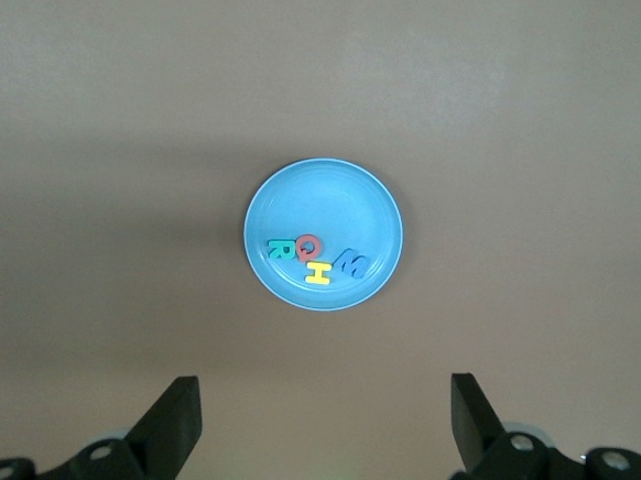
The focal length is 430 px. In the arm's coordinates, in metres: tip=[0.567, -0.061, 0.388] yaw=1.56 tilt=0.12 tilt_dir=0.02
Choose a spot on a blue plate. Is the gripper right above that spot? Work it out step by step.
Blue plate: at (324, 231)
Where the gripper would land: (341, 199)
Offset right in the image ~ -0.024 m
Offset up in the image ~ -0.041 m
Image right, in the arm's axes = (cos(yaw), sin(yaw)) = (cos(1.56), sin(1.56)) = (0.011, 1.000)
Image up, in the arm's axes = (-sin(yaw), cos(yaw)) = (-1.000, 0.011)
Move = offset right * image right + offset up * image up = -0.024 * (0.011, 1.000) + (-0.041) * (-1.000, 0.011) = (0.041, -0.024) m
New position = tip + move = (0.567, -0.061) + (0.041, -0.024) = (0.608, -0.085) m
Distance to move = sqrt(0.041**2 + (-0.024)**2) = 0.048 m
Lined up (within 0.02 m)? 0.048 >= 0.02, so no
